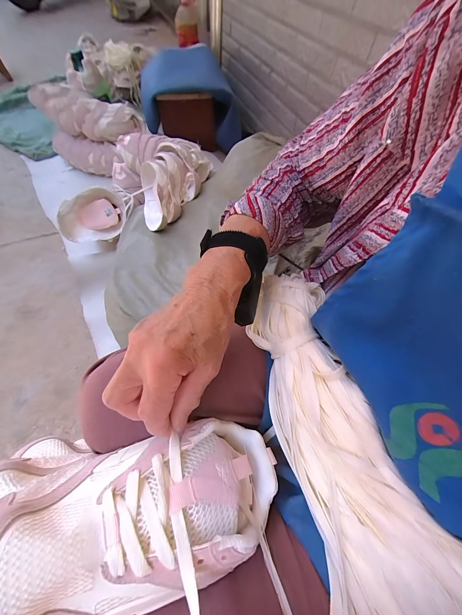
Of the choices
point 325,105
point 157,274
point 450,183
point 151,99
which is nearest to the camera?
point 450,183

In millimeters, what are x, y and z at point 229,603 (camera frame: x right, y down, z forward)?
(-1, 202, 171)

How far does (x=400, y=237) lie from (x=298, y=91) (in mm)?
1100

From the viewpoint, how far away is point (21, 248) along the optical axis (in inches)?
38.04

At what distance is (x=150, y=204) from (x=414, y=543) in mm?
896

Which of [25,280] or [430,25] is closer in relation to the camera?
[430,25]

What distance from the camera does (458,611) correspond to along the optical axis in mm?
177

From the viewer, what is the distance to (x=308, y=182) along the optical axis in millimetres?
265

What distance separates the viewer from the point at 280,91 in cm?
101.5

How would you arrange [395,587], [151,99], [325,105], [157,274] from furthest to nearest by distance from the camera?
[151,99]
[325,105]
[157,274]
[395,587]

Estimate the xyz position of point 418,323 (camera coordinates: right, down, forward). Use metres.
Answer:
(0.134, 0.011, 0.179)

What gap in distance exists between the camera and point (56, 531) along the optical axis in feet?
0.479

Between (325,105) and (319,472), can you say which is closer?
(319,472)

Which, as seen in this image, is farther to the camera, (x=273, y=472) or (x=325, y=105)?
(x=325, y=105)

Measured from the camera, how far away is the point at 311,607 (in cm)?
18.3

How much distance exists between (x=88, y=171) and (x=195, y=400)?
1.443 m

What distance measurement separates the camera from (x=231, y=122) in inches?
49.62

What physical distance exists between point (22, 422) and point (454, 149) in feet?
2.978

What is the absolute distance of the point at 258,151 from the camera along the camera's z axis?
2.029 ft

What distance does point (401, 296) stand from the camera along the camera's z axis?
0.180 metres

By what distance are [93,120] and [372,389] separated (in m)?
1.479

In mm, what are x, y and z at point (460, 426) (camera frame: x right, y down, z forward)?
(166, 87, 181)

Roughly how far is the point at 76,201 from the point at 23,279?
0.355m
